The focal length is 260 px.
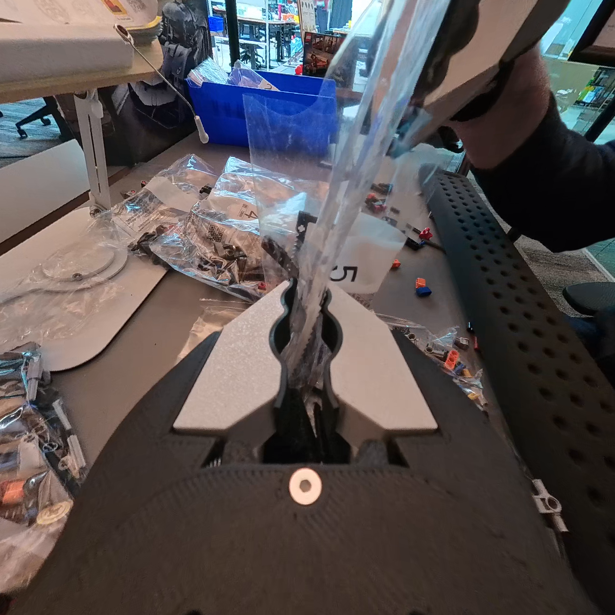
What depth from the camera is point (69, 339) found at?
21.4 cm

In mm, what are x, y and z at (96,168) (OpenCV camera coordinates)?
(-218, -144, 267)

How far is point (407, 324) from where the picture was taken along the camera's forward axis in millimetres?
260

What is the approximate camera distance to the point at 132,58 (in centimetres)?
21.4

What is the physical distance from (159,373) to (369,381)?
191mm

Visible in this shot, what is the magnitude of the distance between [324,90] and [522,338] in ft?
0.839

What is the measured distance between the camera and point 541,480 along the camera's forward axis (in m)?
0.164

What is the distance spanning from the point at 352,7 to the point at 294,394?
649.2 centimetres

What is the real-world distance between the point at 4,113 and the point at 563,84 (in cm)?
657.6

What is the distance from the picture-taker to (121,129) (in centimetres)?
40.8

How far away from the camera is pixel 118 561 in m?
0.041

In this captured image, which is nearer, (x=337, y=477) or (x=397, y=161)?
(x=337, y=477)

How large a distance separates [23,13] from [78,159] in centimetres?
37.1

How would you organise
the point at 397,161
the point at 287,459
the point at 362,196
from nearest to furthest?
the point at 362,196
the point at 397,161
the point at 287,459

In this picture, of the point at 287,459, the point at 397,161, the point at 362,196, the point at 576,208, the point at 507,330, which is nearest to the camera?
the point at 362,196

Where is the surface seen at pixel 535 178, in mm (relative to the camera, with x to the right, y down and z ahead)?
(265, -150, 300)

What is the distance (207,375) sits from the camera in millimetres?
77

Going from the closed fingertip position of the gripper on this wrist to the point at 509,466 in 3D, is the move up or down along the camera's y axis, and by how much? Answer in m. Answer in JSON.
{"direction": "down", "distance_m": 0.050}

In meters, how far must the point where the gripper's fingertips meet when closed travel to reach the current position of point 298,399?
0.086

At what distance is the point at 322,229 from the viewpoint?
0.107 meters

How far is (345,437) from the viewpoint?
7.3cm

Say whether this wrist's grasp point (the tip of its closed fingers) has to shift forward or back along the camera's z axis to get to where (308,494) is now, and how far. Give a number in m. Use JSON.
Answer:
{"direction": "back", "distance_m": 0.101}

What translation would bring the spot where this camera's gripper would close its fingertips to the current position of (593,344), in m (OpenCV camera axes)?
(0.371, 0.064, 0.184)

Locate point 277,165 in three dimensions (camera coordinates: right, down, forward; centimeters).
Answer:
(-1.2, -5.7, 10.3)

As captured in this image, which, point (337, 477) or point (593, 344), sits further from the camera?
point (593, 344)

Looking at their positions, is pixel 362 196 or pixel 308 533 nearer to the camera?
pixel 308 533

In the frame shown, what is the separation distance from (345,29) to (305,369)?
20.710ft
